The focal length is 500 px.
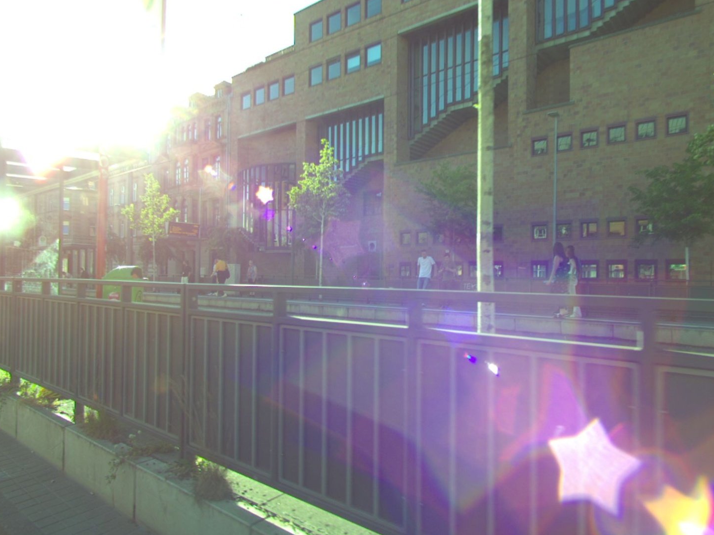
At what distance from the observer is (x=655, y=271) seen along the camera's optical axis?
23.1 meters

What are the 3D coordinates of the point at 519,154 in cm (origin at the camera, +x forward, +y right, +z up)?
(2700, 871, 593)

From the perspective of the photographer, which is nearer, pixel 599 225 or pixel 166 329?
pixel 166 329

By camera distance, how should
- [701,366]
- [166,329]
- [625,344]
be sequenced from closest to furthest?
[701,366] < [625,344] < [166,329]

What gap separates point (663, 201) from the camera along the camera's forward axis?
1972 centimetres

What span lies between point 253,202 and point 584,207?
24044mm

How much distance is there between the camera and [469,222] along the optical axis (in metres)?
26.6

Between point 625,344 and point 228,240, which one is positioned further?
point 228,240

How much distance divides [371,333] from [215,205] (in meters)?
37.8

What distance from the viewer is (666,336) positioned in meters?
9.65

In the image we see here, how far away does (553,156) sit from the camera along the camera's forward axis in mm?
25874

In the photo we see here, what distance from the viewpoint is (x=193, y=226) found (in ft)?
150

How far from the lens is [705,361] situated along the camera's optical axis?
22.3 ft

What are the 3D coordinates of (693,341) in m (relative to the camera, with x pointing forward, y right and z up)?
(9.39, 6.17, -1.32)

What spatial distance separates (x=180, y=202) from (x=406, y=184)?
24781 mm

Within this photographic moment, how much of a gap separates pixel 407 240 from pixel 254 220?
12943 millimetres

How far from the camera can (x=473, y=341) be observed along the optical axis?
932cm

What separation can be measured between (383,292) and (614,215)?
1372cm

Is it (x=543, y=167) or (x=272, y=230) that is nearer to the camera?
(x=543, y=167)

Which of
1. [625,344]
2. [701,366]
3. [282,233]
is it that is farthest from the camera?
[282,233]

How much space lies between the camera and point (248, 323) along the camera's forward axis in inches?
524

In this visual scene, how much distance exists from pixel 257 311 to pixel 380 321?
17.1 ft

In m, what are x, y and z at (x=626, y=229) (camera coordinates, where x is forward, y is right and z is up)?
(23.74, 12.59, 1.72)
